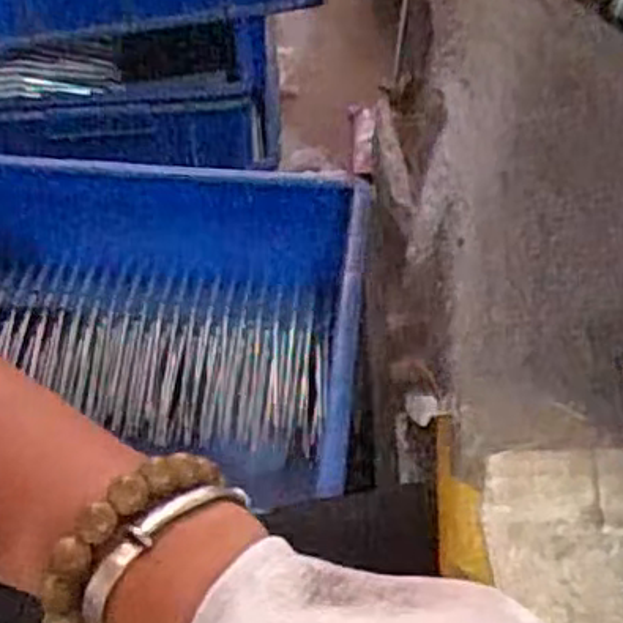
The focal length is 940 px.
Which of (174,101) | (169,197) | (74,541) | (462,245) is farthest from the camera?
(174,101)

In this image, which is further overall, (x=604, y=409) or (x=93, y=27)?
(x=93, y=27)

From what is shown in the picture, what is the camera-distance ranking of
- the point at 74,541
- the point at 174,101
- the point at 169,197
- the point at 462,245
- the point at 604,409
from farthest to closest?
1. the point at 174,101
2. the point at 169,197
3. the point at 462,245
4. the point at 604,409
5. the point at 74,541

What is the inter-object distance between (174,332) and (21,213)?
144mm

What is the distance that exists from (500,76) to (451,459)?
0.655 feet

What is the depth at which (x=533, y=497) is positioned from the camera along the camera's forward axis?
1.050 ft

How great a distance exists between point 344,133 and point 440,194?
91.6 cm

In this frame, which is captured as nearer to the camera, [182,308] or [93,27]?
[182,308]

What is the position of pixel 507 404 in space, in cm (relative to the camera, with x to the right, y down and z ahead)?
(7.0, 3.4, 34.4)

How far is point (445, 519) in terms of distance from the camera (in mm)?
317

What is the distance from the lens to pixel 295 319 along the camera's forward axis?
69.8 centimetres

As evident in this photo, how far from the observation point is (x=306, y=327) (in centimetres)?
69.9

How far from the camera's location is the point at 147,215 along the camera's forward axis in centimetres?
68.1

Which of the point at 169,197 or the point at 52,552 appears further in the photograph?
the point at 169,197

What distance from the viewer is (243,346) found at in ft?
2.328

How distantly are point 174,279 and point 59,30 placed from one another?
345mm

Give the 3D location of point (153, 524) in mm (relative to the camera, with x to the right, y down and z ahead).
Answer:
(-46, 62, 267)

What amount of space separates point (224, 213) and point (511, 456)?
38.8 cm

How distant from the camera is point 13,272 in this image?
0.699 meters

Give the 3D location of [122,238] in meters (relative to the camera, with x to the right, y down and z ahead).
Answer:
(-0.141, -0.053, 0.690)

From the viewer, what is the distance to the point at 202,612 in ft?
0.803

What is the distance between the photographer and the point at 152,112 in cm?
90.8

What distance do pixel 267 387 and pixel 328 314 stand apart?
3.00 inches
